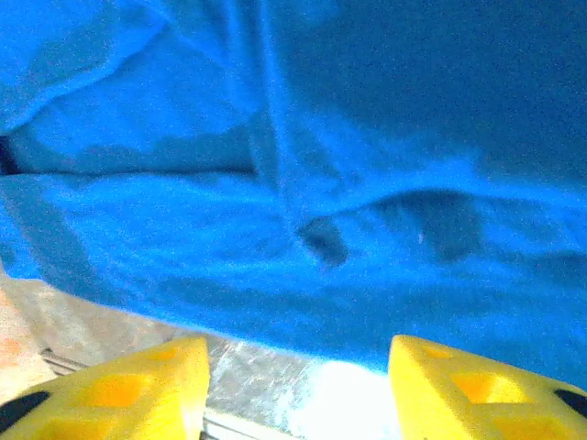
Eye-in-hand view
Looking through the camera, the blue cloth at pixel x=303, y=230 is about 13 centimeters away.
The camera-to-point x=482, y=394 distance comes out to 7 centimeters.
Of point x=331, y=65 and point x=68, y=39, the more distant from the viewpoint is point x=68, y=39.
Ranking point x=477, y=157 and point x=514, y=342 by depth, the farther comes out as point x=514, y=342.
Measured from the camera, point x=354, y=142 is 10 centimeters away.
